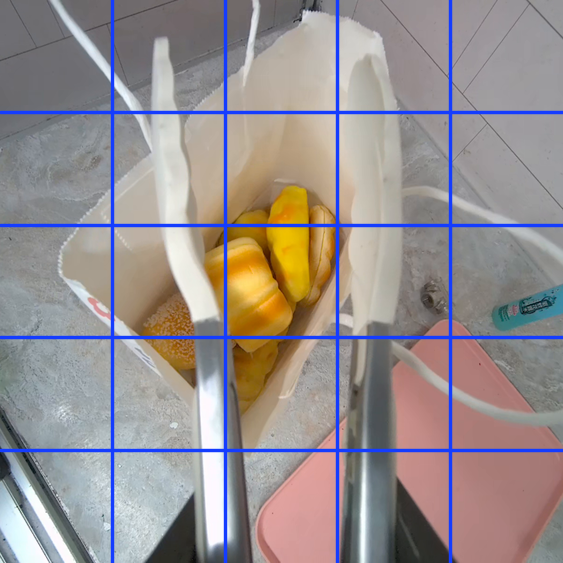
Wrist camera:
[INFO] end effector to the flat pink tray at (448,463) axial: 21.8 centimetres
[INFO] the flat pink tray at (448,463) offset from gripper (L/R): 20.1 centimetres to the right
